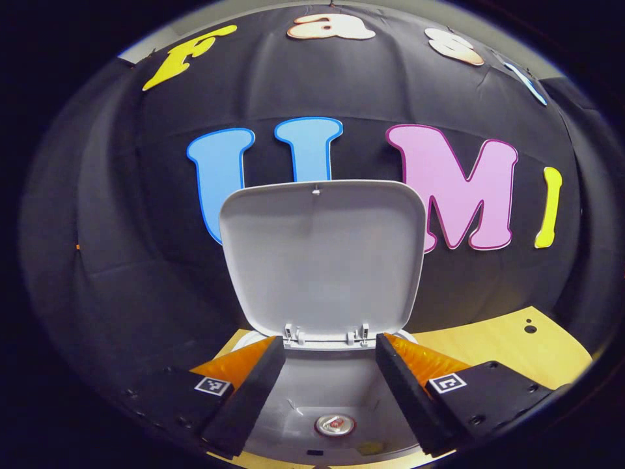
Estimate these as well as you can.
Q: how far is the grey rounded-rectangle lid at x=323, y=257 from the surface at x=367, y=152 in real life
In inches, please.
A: Close to 10.8 inches.
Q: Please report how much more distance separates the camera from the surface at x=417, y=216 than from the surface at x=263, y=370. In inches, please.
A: It's 3.0 inches farther away.
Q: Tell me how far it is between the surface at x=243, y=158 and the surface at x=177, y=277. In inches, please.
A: Approximately 16.8 inches.
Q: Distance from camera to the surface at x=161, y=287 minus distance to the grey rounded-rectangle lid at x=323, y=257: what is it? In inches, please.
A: It's 13.4 inches deeper.
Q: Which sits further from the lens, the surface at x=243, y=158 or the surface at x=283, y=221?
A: Probably the surface at x=243, y=158.
